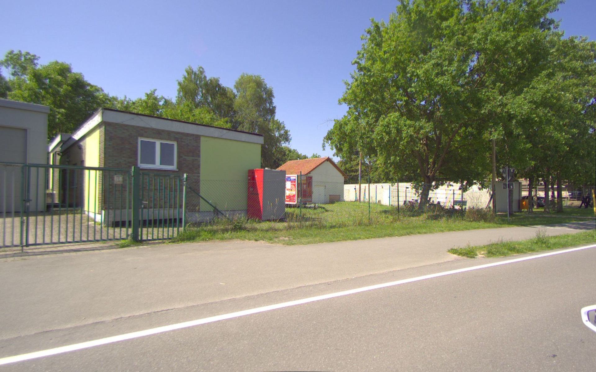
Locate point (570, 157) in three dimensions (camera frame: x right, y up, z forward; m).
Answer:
(20.54, 2.29, 23.27)

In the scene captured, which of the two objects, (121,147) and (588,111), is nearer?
(121,147)

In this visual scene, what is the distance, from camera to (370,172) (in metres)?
55.3

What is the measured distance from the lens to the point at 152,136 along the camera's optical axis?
11.7m

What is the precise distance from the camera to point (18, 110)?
12.8 meters

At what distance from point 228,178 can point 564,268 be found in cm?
1167

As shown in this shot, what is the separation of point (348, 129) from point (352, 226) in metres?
7.48

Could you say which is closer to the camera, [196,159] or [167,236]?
[167,236]

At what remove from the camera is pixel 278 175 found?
14053 mm

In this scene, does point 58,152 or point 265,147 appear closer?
point 58,152

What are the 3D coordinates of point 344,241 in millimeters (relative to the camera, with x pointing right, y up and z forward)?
(1246, -1422, 8572)

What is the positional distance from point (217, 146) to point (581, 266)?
12.3 m

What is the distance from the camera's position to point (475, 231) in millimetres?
11045

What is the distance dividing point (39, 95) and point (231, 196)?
36.2 m

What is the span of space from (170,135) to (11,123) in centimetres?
690

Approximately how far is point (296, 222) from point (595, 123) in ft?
87.4

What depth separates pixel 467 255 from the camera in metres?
7.02

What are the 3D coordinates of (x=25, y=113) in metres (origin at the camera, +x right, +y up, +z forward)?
(-11.64, 3.06, 12.97)

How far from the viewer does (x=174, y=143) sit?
40.2 ft

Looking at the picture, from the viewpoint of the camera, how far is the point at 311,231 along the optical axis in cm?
1009

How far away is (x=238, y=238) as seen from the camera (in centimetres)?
859

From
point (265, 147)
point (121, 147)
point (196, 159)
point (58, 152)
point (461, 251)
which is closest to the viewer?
point (461, 251)

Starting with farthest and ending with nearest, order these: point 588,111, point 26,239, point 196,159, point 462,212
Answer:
point 588,111 > point 462,212 > point 196,159 > point 26,239
